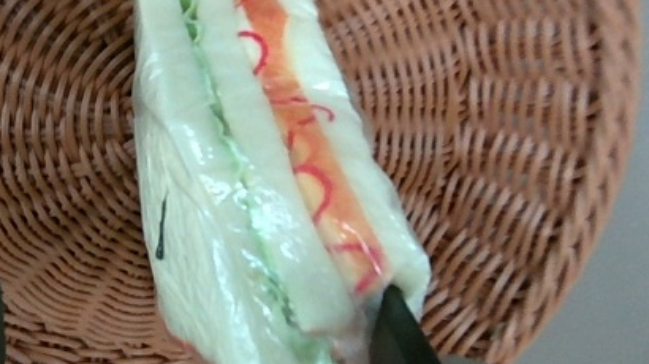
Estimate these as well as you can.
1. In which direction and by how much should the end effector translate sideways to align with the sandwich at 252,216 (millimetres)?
16 mm right
